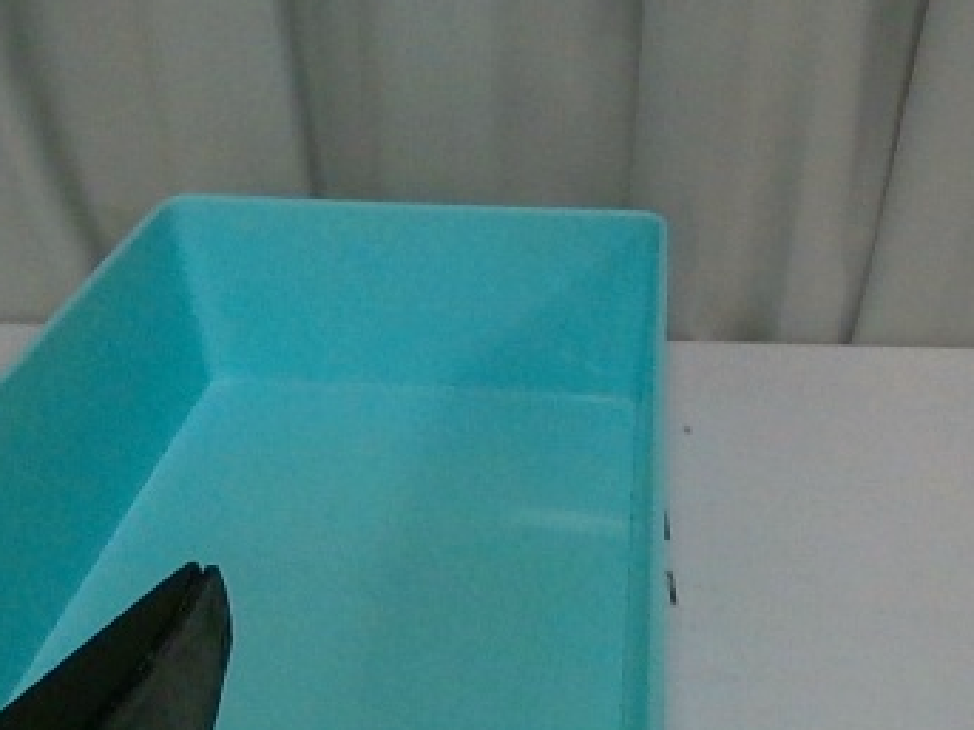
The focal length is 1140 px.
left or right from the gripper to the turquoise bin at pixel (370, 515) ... left
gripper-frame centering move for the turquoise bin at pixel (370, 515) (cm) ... left by 9.2 and down by 24.5
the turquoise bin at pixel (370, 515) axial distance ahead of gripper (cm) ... 31.0
